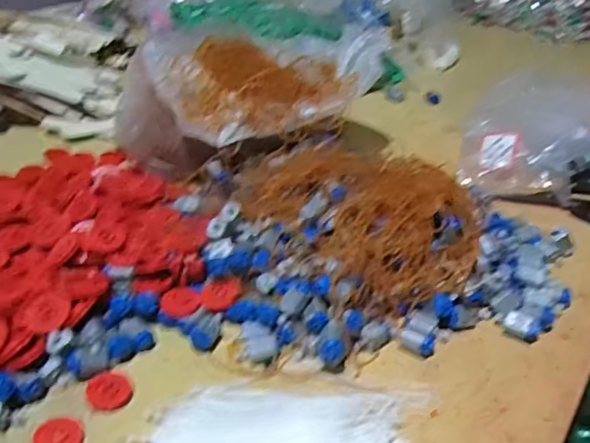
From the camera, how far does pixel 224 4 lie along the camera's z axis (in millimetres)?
909

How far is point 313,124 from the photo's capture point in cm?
60.5

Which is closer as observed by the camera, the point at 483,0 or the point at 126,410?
the point at 126,410

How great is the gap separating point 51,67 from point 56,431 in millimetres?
543

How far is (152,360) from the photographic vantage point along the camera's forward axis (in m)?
0.445

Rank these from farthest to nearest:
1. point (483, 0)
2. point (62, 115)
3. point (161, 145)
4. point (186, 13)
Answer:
point (483, 0)
point (186, 13)
point (62, 115)
point (161, 145)

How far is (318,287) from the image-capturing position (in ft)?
1.486

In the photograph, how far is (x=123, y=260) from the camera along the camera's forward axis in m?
0.499

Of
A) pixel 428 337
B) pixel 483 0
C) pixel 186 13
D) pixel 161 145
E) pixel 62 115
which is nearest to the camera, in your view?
pixel 428 337

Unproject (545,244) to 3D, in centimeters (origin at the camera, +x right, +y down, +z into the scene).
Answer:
(24.9, 2.3, 56.4)

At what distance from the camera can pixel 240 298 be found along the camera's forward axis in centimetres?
48.2

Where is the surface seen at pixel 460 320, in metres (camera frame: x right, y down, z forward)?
(0.140, 0.083, 0.480)

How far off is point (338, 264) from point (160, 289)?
154mm

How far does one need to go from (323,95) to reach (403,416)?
34.9 cm

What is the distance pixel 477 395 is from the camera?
0.429m

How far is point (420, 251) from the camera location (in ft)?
1.589

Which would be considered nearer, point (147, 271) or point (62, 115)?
point (147, 271)

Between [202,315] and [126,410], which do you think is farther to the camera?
[202,315]

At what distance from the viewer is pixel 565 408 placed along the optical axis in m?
0.418

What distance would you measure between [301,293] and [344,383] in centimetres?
7.6

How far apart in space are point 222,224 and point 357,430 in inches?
8.41

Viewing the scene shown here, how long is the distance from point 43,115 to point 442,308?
571 millimetres

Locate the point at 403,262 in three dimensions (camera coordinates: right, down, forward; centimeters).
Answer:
(9.2, 3.5, 48.5)
